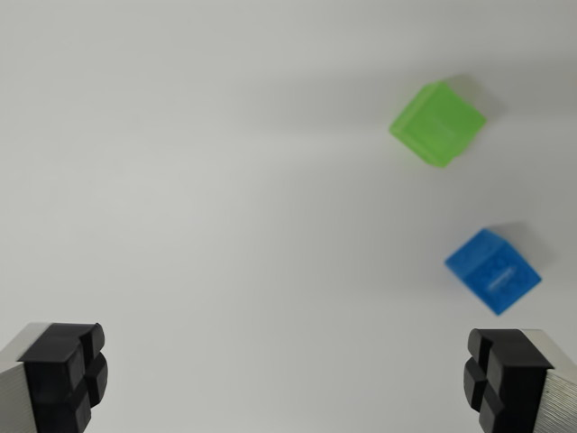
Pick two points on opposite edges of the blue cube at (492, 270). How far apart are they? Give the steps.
Real size ≈ 5.4 cm
Edge pixels: (473, 290), (514, 249)
Size in the image = sqrt((514 - 473)^2 + (290 - 249)^2) = 58 px
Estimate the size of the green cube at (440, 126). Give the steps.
Real size ≈ 6.5 cm
Edge pixels: (411, 102), (465, 147)
Size in the image = sqrt((465 - 411)^2 + (147 - 102)^2) = 70 px
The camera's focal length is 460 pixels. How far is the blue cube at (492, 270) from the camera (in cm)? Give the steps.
Distance = focal length * real size / size in the image = 460 * 5.4 / 58 = 42.8 cm
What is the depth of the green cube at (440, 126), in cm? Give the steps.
Distance = focal length * real size / size in the image = 460 * 6.5 / 70 = 42.7 cm
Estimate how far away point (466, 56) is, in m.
0.439
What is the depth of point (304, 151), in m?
0.461
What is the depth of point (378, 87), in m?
0.447
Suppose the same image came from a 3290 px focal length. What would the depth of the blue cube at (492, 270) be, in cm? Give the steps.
Distance = focal length * real size / size in the image = 3290 * 5.4 / 58 = 306.3 cm
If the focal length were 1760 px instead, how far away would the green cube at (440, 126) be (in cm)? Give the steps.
Distance = focal length * real size / size in the image = 1760 * 6.5 / 70 = 163.4 cm
